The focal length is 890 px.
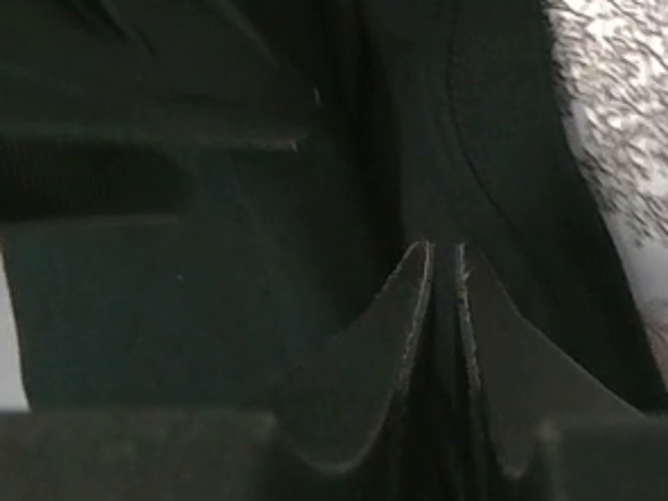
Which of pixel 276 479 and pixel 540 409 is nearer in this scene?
pixel 276 479

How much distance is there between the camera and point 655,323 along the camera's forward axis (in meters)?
0.155

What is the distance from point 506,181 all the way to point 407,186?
1.03 inches

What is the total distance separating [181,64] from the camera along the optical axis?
147mm

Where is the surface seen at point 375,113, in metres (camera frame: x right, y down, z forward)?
(0.009, -0.030, 0.194)

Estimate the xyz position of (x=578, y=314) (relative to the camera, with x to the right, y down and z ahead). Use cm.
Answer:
(4.5, 1.2, 16.1)

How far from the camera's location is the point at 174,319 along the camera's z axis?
0.817 ft

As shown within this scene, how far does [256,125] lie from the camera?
0.154 metres

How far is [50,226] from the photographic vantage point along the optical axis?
17.9 centimetres

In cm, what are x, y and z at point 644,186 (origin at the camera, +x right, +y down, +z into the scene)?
(5.5, -1.1, 15.1)

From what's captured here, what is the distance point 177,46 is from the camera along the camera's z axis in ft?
0.483

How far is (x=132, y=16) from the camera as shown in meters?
0.143

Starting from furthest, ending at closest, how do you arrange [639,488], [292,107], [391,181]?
[391,181]
[292,107]
[639,488]

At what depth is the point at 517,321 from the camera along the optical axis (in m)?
0.107

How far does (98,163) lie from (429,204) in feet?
0.223

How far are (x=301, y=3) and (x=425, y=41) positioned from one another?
35mm

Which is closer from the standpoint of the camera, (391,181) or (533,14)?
(533,14)

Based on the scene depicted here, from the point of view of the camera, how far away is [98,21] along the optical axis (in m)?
0.139

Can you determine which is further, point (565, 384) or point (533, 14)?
point (533, 14)

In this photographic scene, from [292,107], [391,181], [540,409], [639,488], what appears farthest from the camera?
[391,181]

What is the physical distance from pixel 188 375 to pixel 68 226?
79 millimetres

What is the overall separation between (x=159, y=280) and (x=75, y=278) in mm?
41

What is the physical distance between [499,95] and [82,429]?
140 mm
